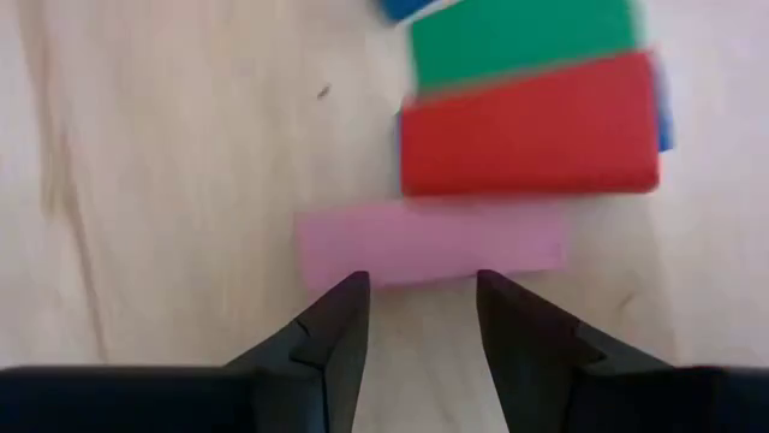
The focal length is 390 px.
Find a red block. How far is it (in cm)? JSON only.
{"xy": [550, 131], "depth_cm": 9.7}
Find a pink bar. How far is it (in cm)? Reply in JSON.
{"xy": [428, 239], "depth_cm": 12.2}
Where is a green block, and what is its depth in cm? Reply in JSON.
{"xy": [489, 37], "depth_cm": 11.8}
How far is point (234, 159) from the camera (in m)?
0.131
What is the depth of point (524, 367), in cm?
7.4
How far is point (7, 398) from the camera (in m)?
0.036
